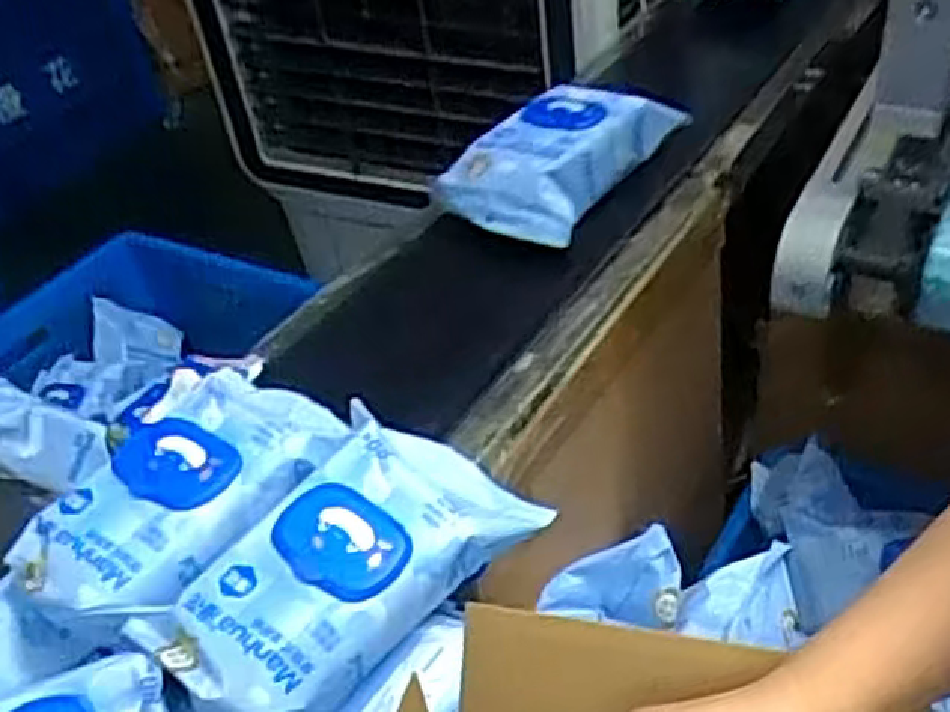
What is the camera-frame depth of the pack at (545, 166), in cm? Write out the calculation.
Opposite edges: (433, 196), (688, 119)
True span parallel to the image plane ≈ 26.2 cm
Span in pixels = √((688 − 433)² + (196 − 119)²) = 266 px
Focal length ≈ 1080 px
Depth = focal length × true span / span in pixels = 1080 × 26.2 / 266 = 106.4 cm
